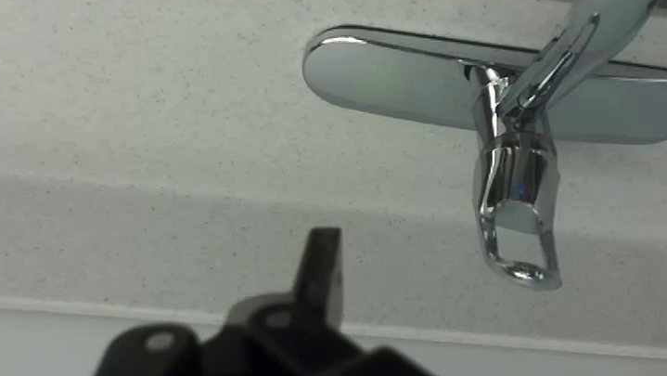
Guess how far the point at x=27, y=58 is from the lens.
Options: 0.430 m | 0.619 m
0.430 m
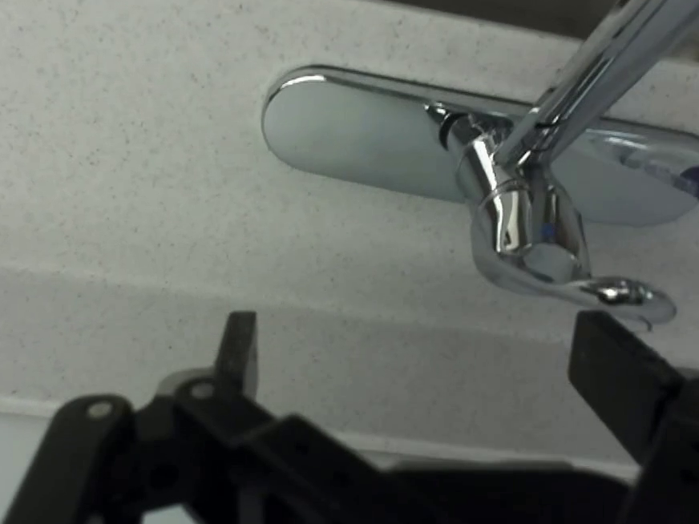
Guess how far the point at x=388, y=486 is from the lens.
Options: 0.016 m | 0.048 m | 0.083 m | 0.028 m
0.083 m
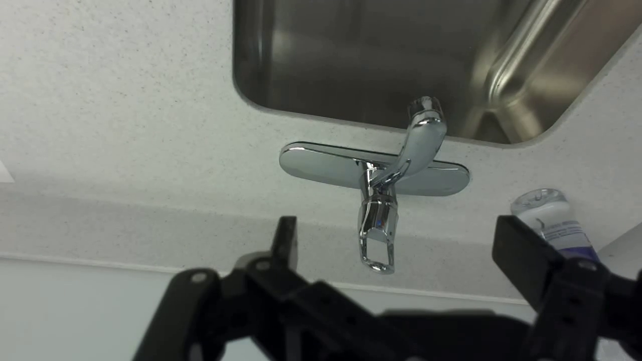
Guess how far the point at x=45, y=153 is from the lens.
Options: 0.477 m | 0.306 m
0.477 m
